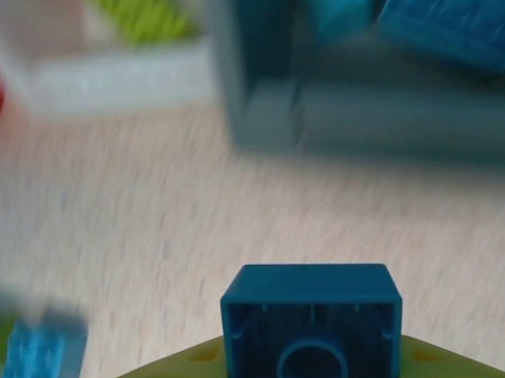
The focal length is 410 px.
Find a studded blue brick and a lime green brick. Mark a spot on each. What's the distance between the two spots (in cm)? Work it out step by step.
Studded blue brick: at (313, 329), depth ≈ 7.3 cm
Lime green brick: at (147, 15), depth ≈ 21.5 cm
Gap across the image ≈ 15.2 cm
Depth gap = 21.5 - 7.3 = 14.2 cm
Total distance = √(gap across the image² + depth gap²) = √(15.2² + 14.2²) = 20.8 cm
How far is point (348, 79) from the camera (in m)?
0.22
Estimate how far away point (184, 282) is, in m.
0.23
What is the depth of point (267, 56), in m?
0.18
